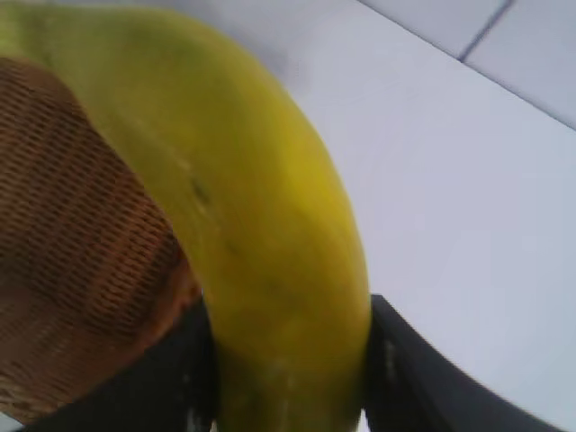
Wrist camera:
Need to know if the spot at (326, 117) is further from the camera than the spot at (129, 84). yes
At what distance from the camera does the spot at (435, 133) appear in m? 0.346 m
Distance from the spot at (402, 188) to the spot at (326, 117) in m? 0.078 m
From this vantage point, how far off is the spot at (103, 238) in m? 0.309 m
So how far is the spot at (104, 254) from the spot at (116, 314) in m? 0.040 m
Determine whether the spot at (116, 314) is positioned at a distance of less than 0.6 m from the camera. yes
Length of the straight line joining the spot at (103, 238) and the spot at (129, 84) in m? 0.247 m
